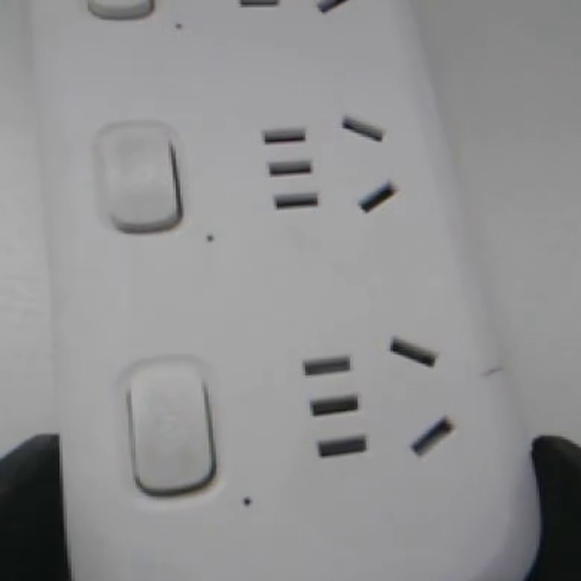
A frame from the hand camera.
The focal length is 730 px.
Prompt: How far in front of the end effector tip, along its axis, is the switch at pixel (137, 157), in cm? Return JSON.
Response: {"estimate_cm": 1.7}

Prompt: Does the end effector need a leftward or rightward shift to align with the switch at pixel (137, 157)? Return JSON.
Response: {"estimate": "left"}

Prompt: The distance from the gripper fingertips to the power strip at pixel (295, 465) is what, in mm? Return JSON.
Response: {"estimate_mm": 21}

